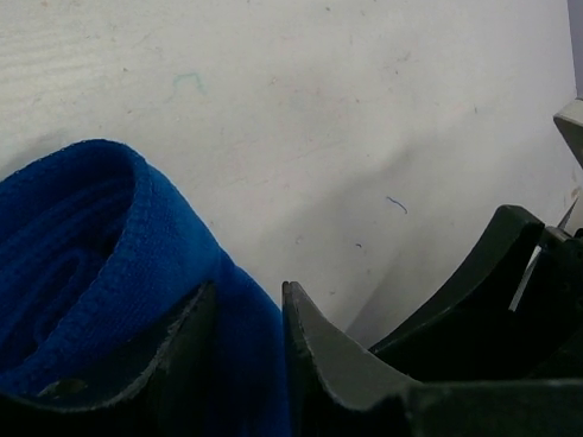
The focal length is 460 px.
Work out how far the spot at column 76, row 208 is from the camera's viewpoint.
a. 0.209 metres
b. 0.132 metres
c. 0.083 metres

b.

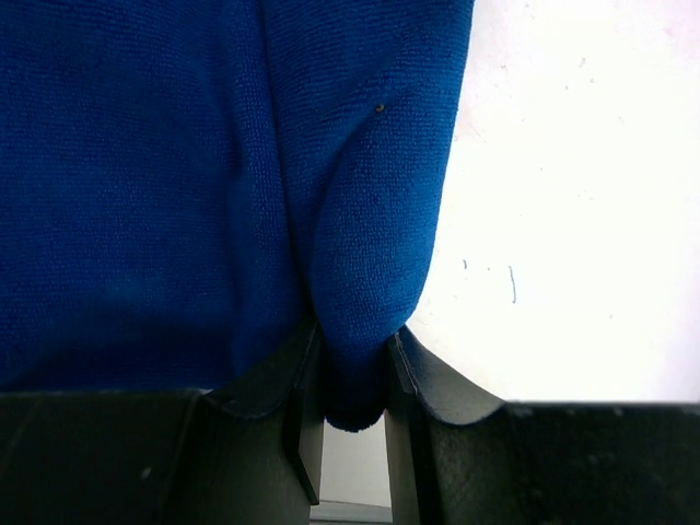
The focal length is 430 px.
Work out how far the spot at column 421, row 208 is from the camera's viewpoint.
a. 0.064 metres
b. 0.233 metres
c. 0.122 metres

c.

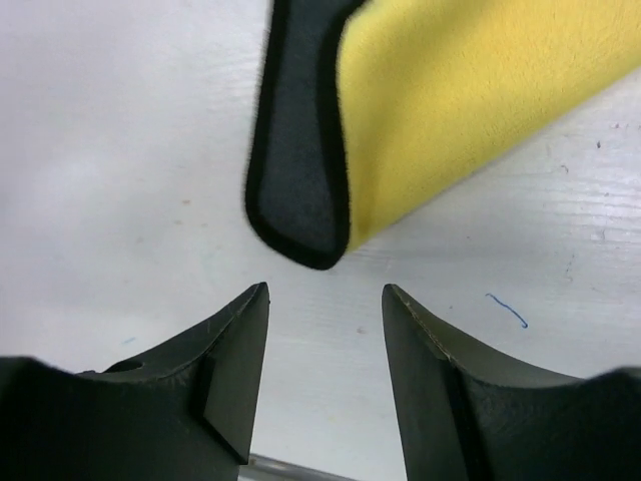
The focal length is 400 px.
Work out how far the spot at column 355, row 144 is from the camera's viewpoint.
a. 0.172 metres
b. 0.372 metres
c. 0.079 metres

a.

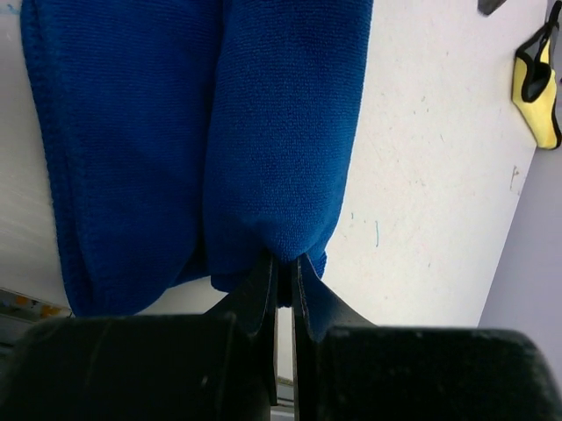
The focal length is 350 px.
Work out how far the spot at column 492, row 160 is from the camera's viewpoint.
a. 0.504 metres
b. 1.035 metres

a.

